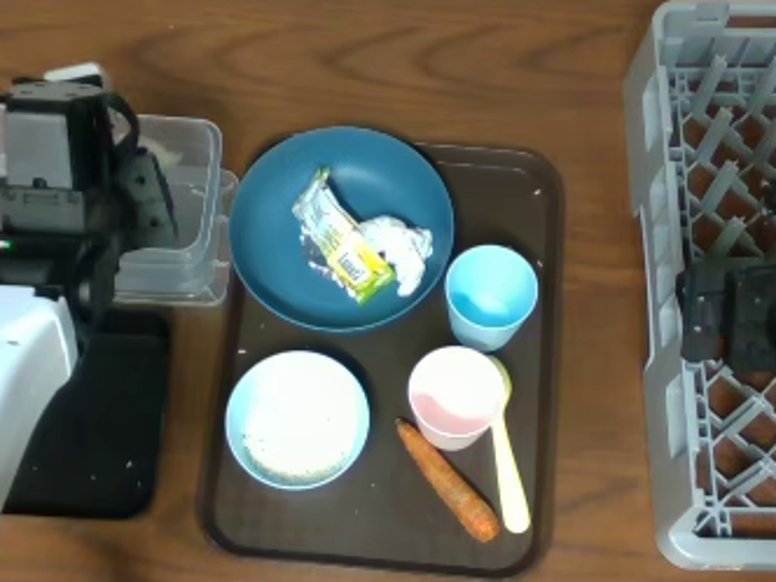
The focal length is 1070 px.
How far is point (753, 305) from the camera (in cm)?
66.9
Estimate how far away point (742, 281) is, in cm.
66.3
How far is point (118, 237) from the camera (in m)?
0.694
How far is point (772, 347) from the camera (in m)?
0.678
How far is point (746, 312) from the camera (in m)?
0.670
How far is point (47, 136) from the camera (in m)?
0.612
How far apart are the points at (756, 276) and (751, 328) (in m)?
0.034
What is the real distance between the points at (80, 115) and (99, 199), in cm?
7.9
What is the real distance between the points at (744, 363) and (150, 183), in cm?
41.7
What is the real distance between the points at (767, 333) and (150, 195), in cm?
42.3
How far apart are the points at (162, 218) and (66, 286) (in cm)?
19.5
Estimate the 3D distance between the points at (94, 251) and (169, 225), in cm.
14.1
